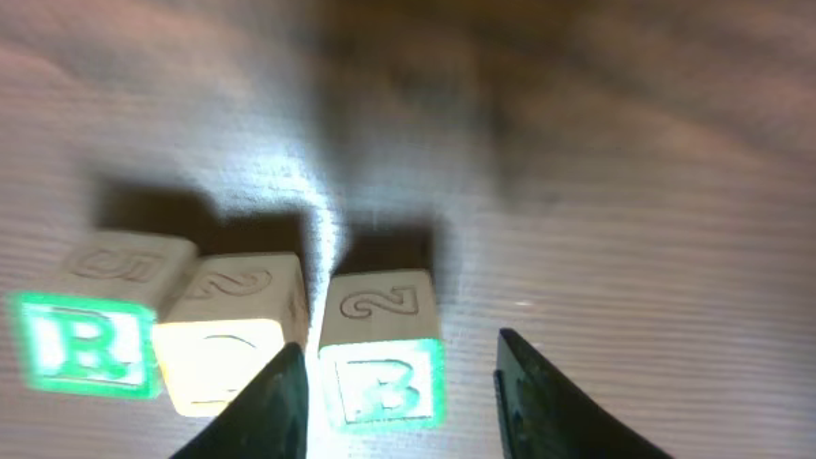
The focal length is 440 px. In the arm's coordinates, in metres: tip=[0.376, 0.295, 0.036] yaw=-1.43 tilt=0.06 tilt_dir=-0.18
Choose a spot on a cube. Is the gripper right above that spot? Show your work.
Cube: at (85, 311)
Where the gripper would land: (386, 347)
Offset right in the image ~ -0.067 m
Offset up in the image ~ 0.011 m
Image right, in the arm's axes = (cos(yaw), sin(yaw)) = (cos(-1.43), sin(-1.43)) = (0.140, -0.990)
Image up, in the arm's axes = (-sin(yaw), cos(yaw)) = (0.990, 0.140)
Move = offset right * image right + offset up * image up = -0.067 * (0.140, -0.990) + 0.011 * (0.990, 0.140) = (0.002, 0.068) m
Goal = tip + move = (0.376, 0.295) + (0.002, 0.068) = (0.378, 0.363) m
Distance to move = sqrt(0.002**2 + 0.068**2) = 0.068 m
Lined up (within 0.02 m)? 0.068 >= 0.02, so no
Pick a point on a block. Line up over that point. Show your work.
Block: at (239, 309)
Where the gripper would land: (386, 347)
Offset right in the image ~ -0.034 m
Offset up in the image ~ 0.008 m
Image right, in the arm's axes = (cos(yaw), sin(yaw)) = (cos(-1.43), sin(-1.43)) = (0.140, -0.990)
Image up, in the arm's axes = (-sin(yaw), cos(yaw)) = (0.990, 0.140)
Move = offset right * image right + offset up * image up = -0.034 * (0.140, -0.990) + 0.008 * (0.990, 0.140) = (0.003, 0.035) m
Goal = tip + move = (0.376, 0.295) + (0.003, 0.035) = (0.379, 0.330) m
Distance to move = sqrt(0.003**2 + 0.035**2) = 0.035 m
Lined up already (within 0.02 m)? 0.035 >= 0.02, so no
